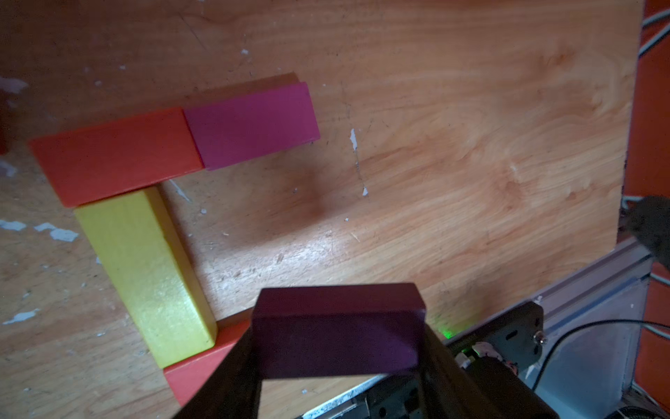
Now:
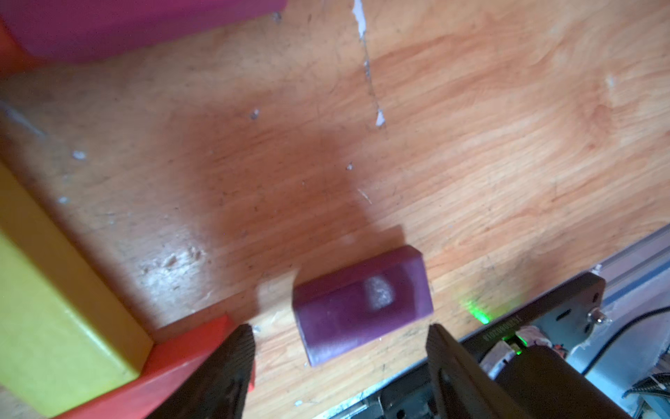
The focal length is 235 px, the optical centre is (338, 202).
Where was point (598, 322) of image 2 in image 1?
[541, 343]
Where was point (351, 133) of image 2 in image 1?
[347, 200]
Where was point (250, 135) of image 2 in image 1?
[291, 201]
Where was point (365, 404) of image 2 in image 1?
[355, 404]
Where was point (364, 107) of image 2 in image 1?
[355, 185]
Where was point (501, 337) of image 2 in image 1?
[461, 350]
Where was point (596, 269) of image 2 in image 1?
[537, 299]
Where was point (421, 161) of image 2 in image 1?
[391, 216]
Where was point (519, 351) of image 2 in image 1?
[473, 360]
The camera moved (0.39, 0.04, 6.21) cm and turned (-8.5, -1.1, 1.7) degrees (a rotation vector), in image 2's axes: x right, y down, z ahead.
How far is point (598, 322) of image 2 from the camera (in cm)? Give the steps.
In image 1: (541, 343)
Lens distortion: small, but non-square pixels can throw off triangulation
Depth by eye ≈ 19.1 cm
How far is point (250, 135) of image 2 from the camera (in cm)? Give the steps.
In image 1: (291, 201)
Lens distortion: small
Corrected for the turn = (291, 201) rotated by (8.5, 1.1, -1.7) degrees = (295, 167)
Disparity in x = 295 - 250 = 45 px
Pixels from centre = 295 - 338 = -43 px
Depth = (focal length × move right - pixels from centre × move ahead) / disparity = (235 × 0.39 - (-43) × 6.21) / 45 = (91.65 - (-267.03)) / 45 = 358.68 / 45 = 8.0 cm
